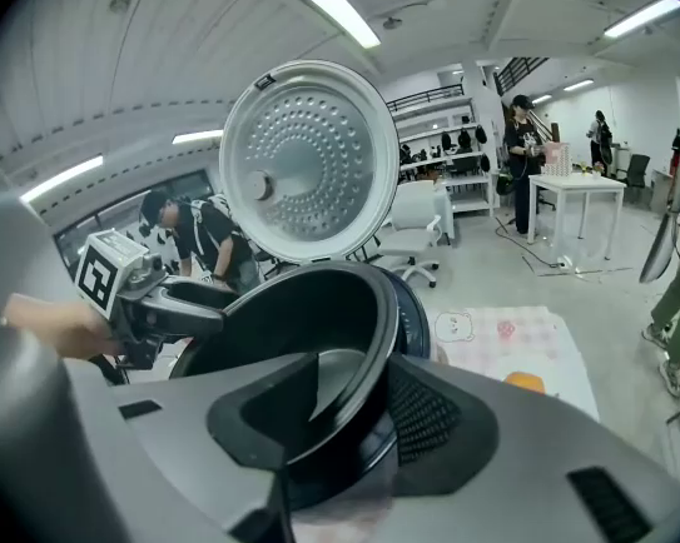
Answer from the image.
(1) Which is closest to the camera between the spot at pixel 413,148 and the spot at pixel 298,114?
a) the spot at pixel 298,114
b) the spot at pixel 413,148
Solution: a
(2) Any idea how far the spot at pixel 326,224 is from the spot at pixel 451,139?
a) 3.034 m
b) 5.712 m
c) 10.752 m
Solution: a
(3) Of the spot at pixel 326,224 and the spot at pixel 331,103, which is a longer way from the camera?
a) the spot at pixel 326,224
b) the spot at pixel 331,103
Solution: a
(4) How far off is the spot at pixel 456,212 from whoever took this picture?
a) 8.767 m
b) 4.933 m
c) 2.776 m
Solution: c
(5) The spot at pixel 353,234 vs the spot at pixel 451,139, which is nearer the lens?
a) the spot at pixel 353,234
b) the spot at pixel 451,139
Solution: a
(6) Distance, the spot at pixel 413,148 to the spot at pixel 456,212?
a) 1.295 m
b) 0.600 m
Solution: a
